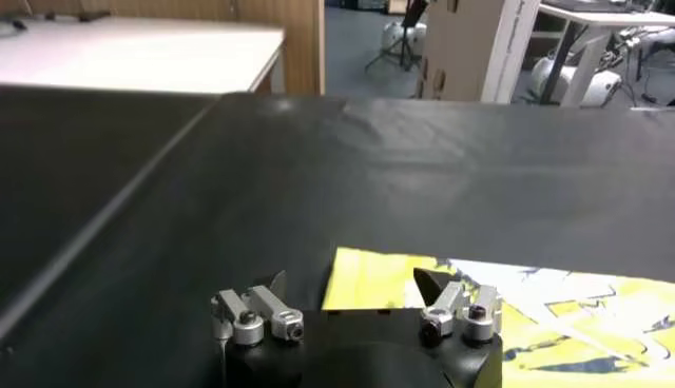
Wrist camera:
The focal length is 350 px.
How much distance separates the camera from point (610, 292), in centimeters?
Maybe 24.9 centimeters.
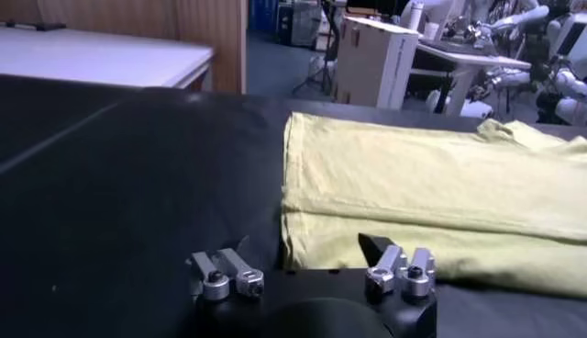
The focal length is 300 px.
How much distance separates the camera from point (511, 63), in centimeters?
Maybe 128.3 centimeters.
